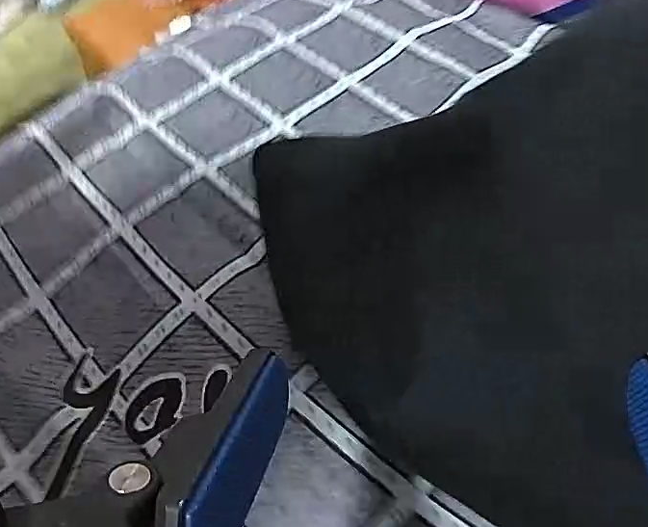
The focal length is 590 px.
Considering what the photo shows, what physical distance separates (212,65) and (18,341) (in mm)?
146

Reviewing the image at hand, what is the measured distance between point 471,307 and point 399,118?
0.10 meters

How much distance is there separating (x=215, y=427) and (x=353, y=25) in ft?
0.74

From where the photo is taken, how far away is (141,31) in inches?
22.90

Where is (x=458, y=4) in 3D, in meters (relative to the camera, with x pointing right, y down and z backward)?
(0.066, -0.134, -0.281)

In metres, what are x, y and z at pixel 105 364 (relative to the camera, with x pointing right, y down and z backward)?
(-0.065, 0.030, -0.165)

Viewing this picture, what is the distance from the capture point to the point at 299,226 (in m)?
0.18

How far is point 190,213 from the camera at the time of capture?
0.20 metres

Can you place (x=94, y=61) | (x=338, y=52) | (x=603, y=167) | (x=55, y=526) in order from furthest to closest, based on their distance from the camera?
(x=94, y=61) > (x=338, y=52) > (x=603, y=167) > (x=55, y=526)

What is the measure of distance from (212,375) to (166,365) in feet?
0.05

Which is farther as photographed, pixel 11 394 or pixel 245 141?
pixel 245 141

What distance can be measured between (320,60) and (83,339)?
0.16 metres

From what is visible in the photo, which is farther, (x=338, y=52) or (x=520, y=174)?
(x=338, y=52)

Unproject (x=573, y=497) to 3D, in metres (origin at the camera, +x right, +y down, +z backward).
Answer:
(0.058, 0.059, -0.128)

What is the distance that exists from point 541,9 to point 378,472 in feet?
0.74

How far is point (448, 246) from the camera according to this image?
0.570 ft

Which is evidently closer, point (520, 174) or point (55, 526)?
point (55, 526)

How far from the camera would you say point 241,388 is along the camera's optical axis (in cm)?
10.2

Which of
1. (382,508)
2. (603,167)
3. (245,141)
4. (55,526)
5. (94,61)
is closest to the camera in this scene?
(55,526)

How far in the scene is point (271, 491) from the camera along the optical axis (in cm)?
14.3

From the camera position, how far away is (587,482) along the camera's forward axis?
12.9 centimetres

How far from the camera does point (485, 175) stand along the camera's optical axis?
0.18 metres

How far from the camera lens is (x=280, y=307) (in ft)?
0.58
